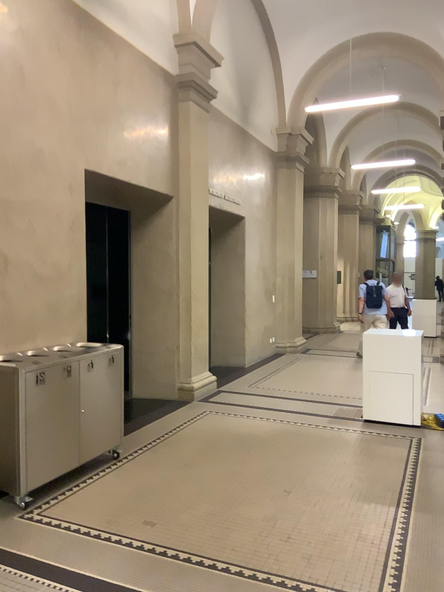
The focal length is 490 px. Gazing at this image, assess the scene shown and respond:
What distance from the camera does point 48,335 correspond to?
4.37 meters

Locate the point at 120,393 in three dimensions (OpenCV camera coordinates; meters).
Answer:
(-0.91, 0.93, 4.43)

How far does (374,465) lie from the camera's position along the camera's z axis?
163 inches

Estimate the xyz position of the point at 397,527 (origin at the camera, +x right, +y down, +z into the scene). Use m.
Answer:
(1.13, 1.52, 3.13)

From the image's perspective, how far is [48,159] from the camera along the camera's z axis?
4.35m

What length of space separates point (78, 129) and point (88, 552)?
3.64 meters

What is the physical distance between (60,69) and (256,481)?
400 cm

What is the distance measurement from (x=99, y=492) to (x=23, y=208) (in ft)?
7.71

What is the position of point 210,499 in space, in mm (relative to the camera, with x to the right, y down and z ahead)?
(-77, 1515, 3547)

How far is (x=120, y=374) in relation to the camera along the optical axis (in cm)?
441

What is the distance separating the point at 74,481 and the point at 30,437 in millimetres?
623

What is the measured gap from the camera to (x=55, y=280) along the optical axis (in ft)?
14.6

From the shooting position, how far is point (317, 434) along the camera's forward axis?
16.3ft

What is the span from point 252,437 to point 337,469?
3.51 ft

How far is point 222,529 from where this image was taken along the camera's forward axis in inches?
123

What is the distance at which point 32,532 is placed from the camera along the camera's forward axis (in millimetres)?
3143

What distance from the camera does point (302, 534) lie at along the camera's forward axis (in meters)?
3.06
